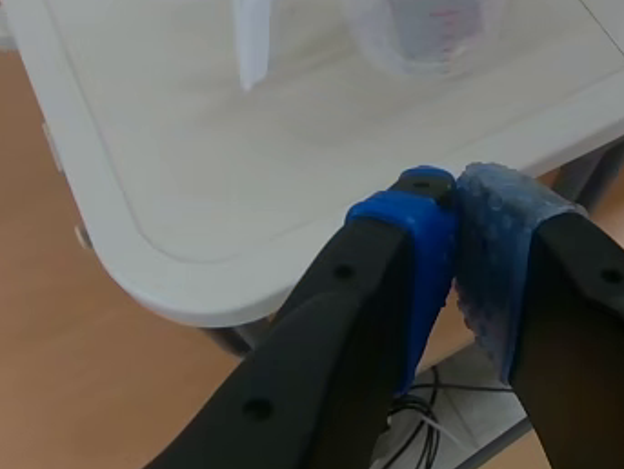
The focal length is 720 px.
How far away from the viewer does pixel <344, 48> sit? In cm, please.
36 centimetres.

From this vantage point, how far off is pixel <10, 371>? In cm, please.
56 centimetres.

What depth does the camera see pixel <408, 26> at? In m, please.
0.31 metres.

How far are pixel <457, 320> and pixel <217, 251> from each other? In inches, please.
10 inches.

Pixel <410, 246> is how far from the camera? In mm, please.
105 millimetres.

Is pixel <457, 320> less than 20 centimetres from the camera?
No.

